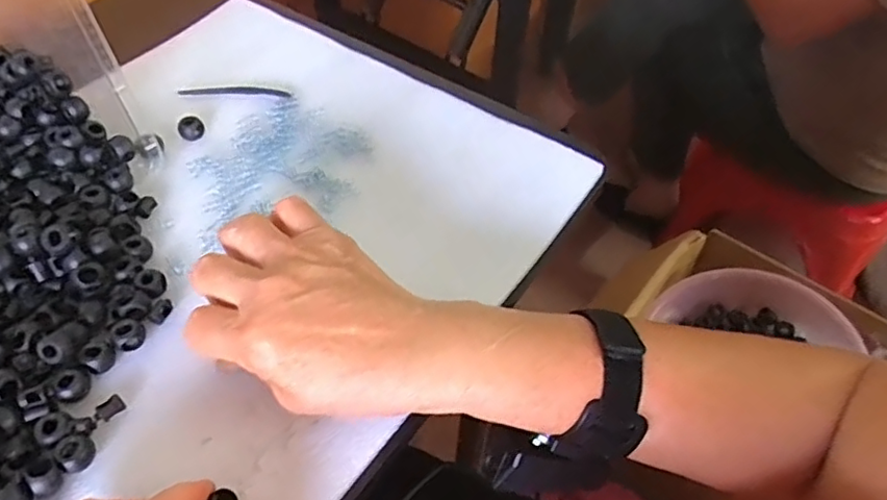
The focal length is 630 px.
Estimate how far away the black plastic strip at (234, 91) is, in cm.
49.5
